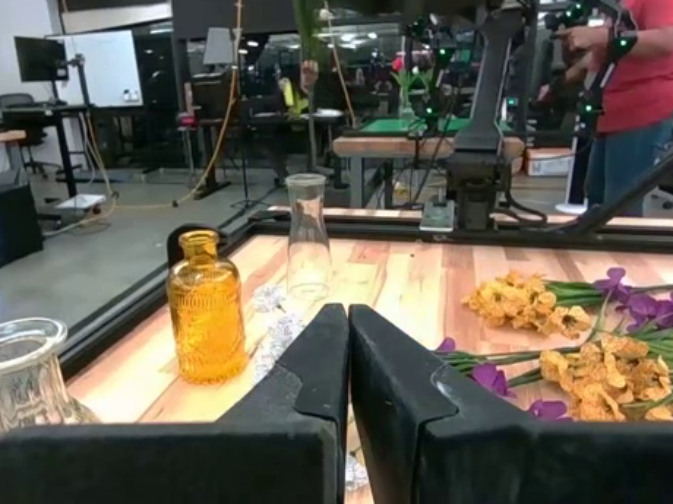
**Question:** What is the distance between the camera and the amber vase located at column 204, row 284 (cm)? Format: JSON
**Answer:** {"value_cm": 39.4}

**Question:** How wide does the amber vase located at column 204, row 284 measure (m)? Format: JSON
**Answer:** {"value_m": 0.060}

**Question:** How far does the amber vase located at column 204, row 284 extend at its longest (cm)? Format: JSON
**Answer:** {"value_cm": 13.3}

